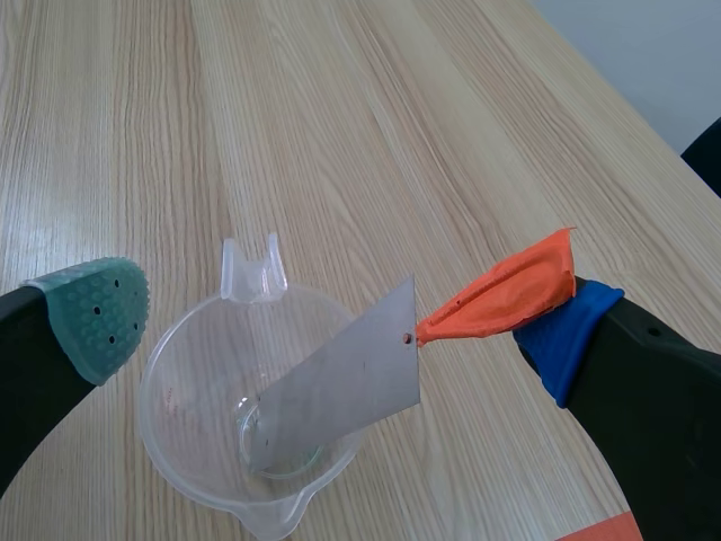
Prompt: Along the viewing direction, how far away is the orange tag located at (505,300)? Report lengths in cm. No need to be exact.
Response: 9 cm.

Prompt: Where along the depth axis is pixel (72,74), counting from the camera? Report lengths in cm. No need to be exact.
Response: About 40 cm from the camera.

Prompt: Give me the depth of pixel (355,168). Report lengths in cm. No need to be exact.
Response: Depth: 36 cm.

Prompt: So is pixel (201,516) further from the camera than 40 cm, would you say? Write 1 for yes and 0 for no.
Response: 0

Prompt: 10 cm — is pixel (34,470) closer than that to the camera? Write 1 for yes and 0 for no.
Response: 0

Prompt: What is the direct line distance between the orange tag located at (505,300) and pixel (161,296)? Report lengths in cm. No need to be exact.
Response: Close to 26 cm.

